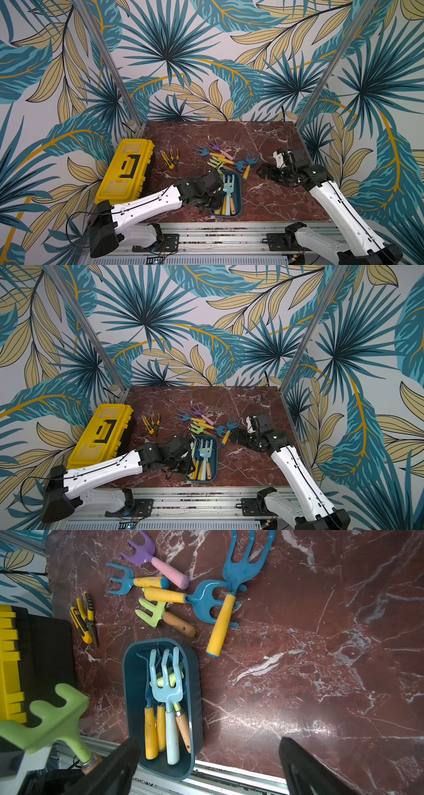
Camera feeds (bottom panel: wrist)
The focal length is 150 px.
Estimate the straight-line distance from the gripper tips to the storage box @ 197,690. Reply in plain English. The distance separating the storage box @ 197,690 from the fingertips is 7.5 inches.
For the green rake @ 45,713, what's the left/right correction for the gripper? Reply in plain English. Measured sideways from the fingers, the position of the green rake @ 45,713 is 8.4 inches left.
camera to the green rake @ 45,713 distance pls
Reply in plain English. Seen from the camera, the green rake @ 45,713 lies at a depth of 7.7 inches.
